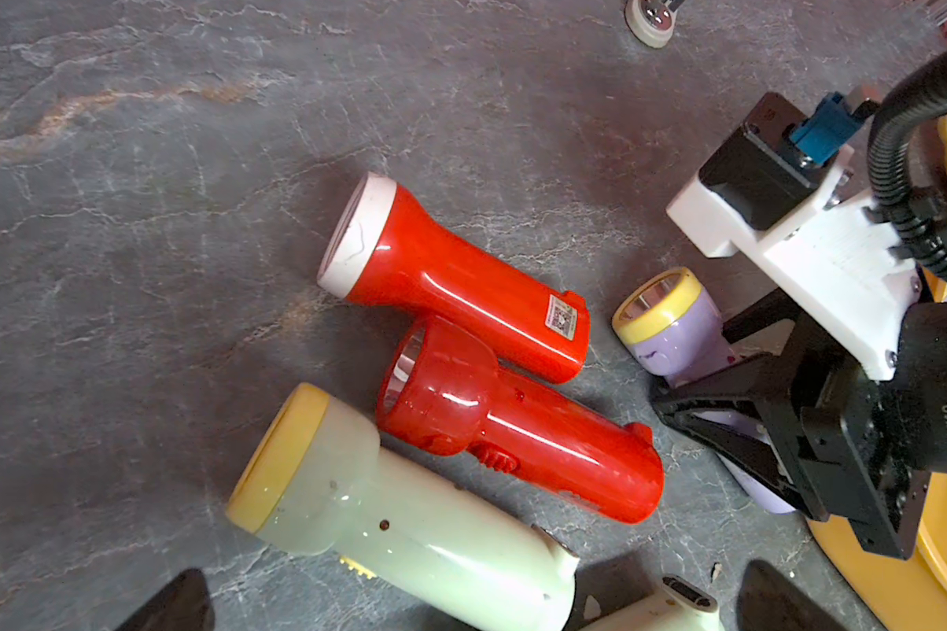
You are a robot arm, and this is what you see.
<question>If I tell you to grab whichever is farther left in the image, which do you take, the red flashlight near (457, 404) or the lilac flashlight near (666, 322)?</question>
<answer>the red flashlight</answer>
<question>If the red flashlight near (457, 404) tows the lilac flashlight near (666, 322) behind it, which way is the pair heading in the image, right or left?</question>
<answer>left</answer>
